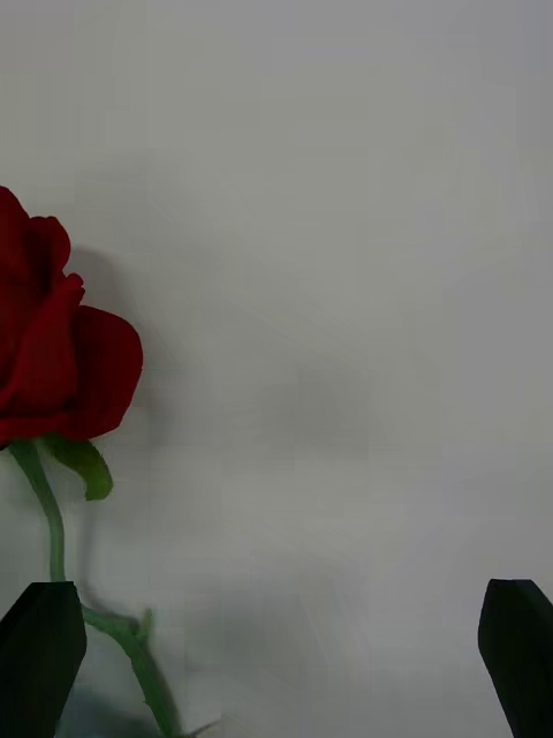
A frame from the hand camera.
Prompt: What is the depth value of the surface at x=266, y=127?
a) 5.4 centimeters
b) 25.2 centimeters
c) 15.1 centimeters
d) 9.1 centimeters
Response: c

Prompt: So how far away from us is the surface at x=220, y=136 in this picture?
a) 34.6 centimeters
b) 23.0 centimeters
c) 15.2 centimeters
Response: c

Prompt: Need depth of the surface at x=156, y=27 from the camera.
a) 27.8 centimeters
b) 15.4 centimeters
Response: b

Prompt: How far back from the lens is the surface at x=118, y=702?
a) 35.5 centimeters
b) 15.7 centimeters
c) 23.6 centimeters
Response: b

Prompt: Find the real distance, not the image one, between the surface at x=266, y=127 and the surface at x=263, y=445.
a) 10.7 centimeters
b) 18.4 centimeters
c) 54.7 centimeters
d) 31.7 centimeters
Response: a

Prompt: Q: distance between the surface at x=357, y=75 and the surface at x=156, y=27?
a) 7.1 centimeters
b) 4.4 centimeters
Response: a

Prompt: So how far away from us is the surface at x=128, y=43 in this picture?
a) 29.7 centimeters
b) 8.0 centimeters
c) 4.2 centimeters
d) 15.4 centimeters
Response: d

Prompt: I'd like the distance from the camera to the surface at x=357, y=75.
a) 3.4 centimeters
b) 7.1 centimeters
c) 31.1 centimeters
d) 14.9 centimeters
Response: d

